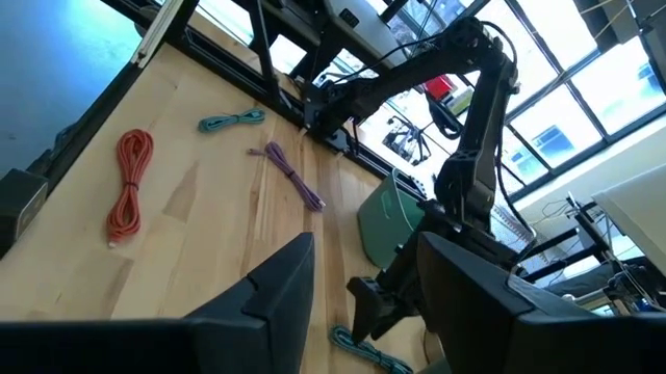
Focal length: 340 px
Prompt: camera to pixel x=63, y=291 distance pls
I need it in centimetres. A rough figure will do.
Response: 30 centimetres.

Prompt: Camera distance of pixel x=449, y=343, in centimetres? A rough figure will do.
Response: 8 centimetres.

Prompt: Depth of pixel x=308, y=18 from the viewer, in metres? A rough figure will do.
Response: 1.00 metres.

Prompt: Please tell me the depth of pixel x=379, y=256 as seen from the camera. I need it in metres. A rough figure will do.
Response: 0.63 metres.

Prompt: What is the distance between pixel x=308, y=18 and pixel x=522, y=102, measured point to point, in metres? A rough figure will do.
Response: 3.97 metres.

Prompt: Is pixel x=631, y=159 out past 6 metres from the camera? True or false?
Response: False.

